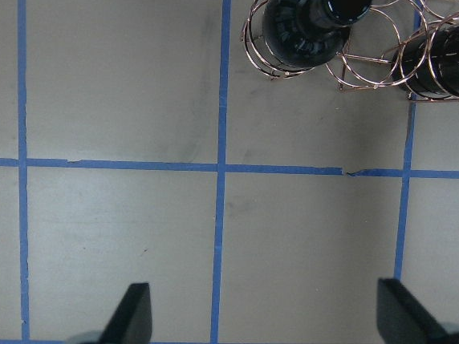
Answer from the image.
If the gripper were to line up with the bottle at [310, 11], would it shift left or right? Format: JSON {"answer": "right"}
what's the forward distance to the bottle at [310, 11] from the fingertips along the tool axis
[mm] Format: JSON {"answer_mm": 91}
